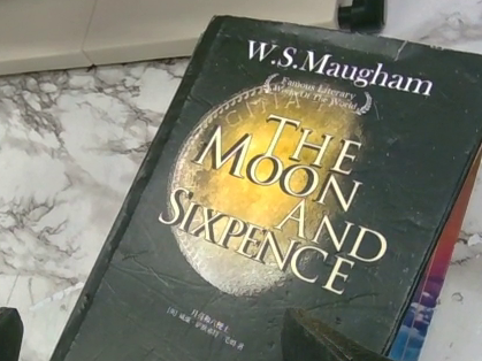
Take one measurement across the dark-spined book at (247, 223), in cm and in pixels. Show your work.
True size ≈ 17.4 cm
Opposite edges: (138, 172), (429, 308)
Apparent size = √((429 - 138)² + (308 - 172)²) = 321 px
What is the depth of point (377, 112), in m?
0.226
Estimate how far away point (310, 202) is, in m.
0.230
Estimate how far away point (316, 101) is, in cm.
24.0
